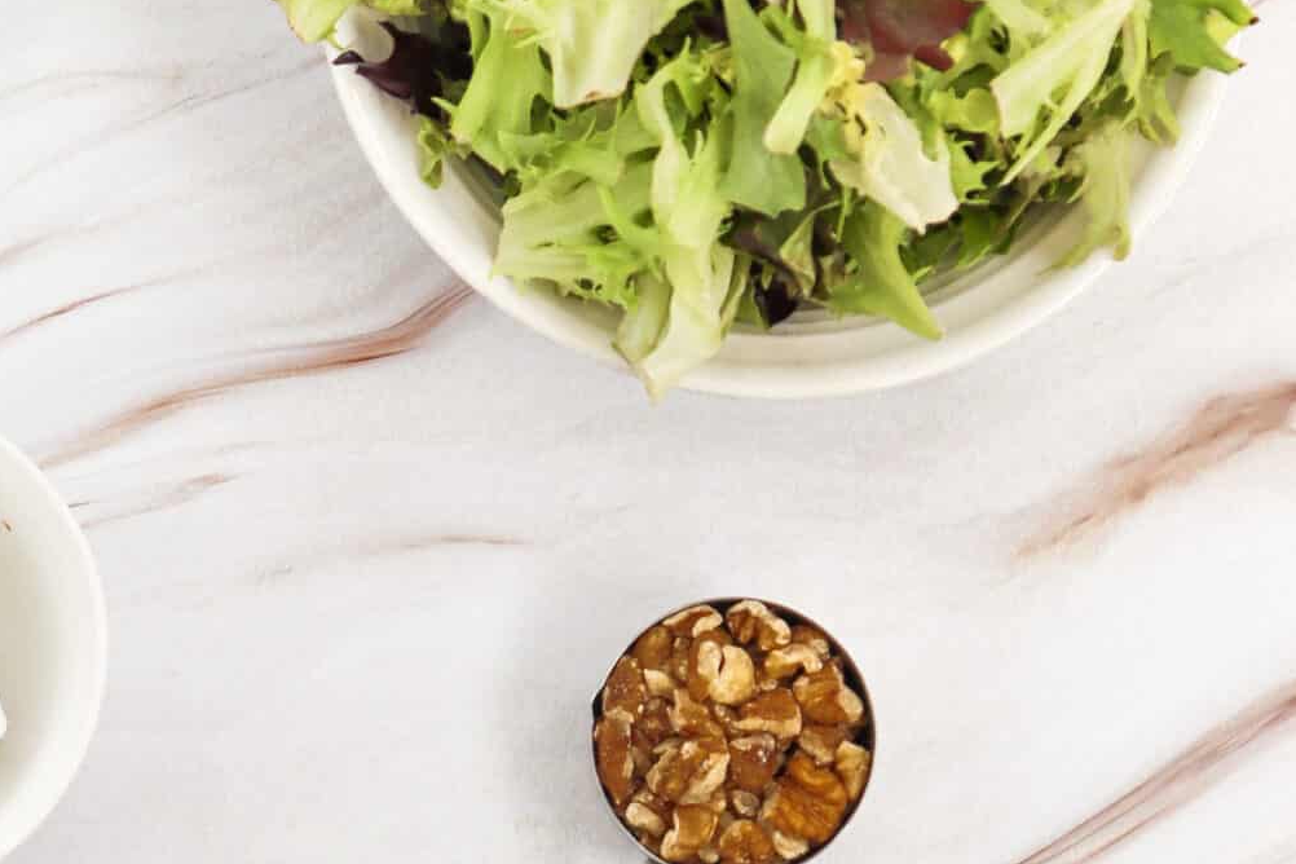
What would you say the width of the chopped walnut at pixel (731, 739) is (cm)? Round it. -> Probably around 6 cm.
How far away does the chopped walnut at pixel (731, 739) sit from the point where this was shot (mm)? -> 741 mm or so.
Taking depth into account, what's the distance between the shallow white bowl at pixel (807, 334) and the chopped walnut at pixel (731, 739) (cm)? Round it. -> They're about 10 cm apart.
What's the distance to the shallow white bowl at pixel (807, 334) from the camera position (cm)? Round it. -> It's 70 cm away.
